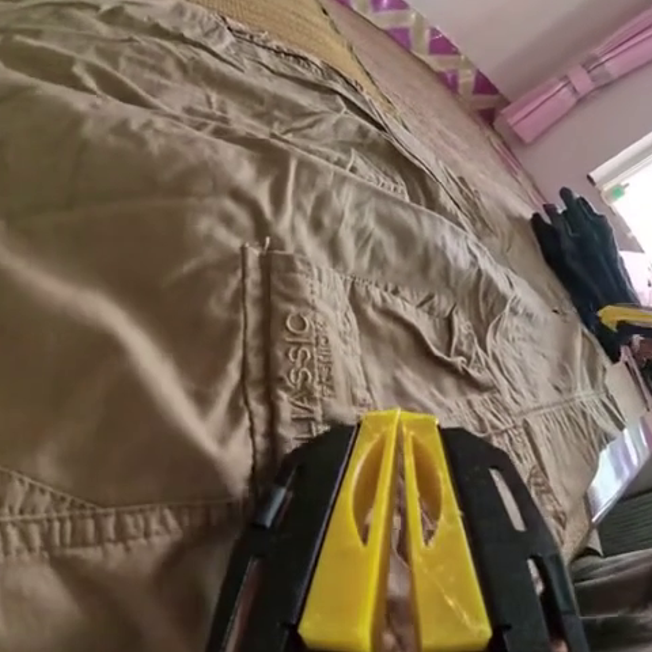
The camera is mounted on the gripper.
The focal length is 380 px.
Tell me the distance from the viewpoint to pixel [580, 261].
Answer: 3.7 ft
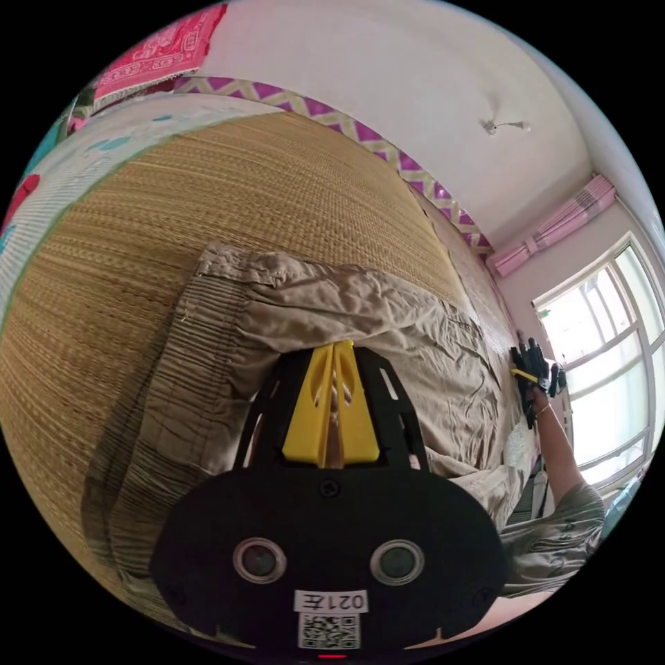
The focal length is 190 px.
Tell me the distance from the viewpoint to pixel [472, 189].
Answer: 5.2 ft
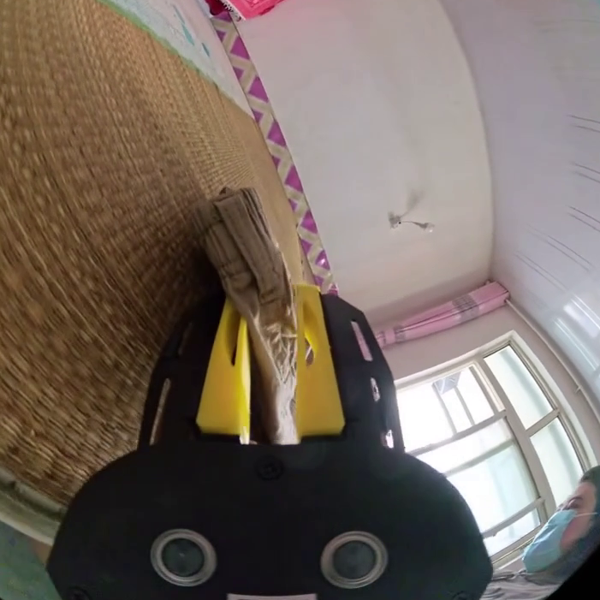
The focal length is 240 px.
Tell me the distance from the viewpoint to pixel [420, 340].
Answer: 11.3 ft
